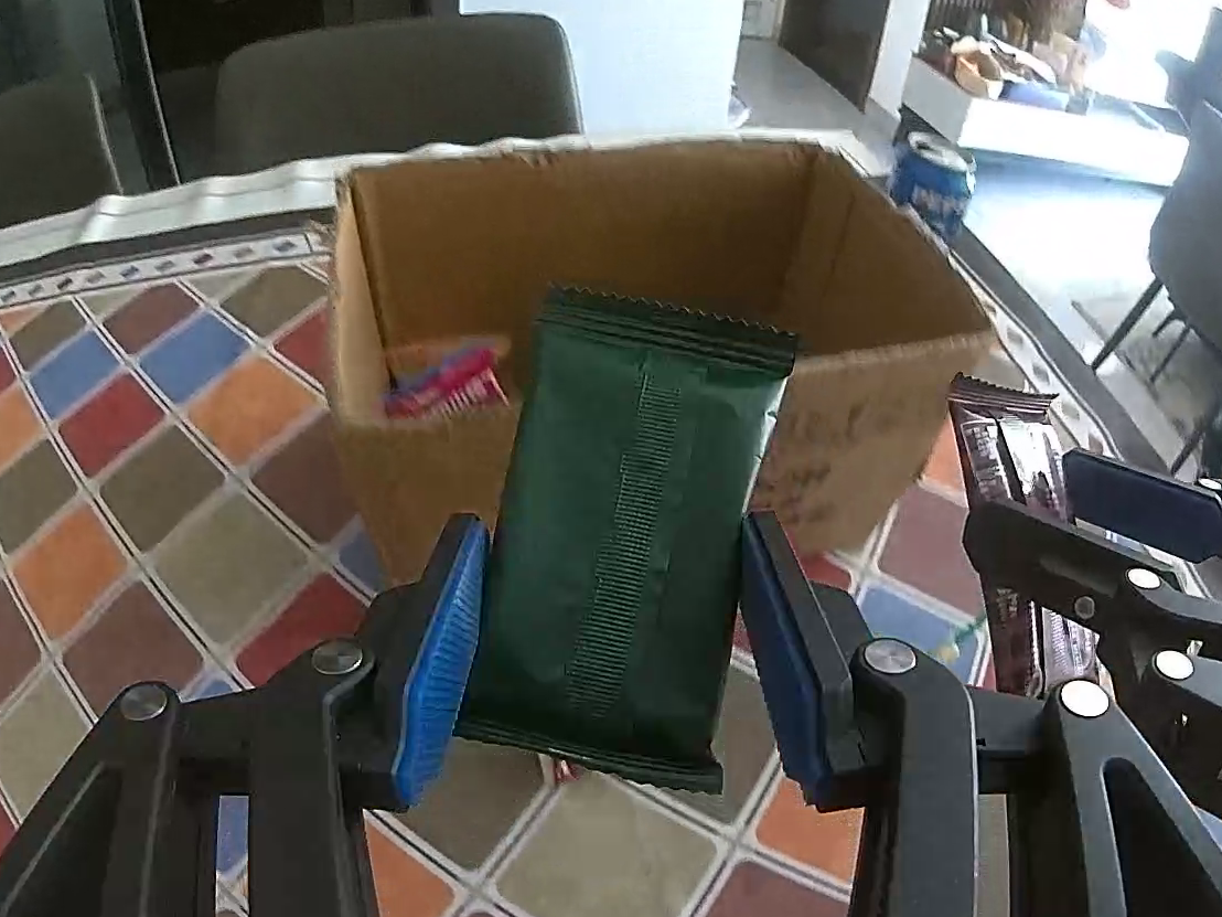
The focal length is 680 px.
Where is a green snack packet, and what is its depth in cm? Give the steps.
Position in the image: (652, 406)
Endpoints: (500, 514), (738, 559)
Size in pixels = √((738 − 500)² + (559 − 514)²) = 242 px
Real size ≈ 4.3 cm
Distance from the camera = focal length × real size / size in pixels = 680 × 4.3 / 242 = 12.1 cm
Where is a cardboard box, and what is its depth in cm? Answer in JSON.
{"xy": [450, 247], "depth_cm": 30.3}
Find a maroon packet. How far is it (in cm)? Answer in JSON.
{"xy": [1007, 441], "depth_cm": 14.8}
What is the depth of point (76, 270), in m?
0.454
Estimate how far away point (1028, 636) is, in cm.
12.6
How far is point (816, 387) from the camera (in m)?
0.204
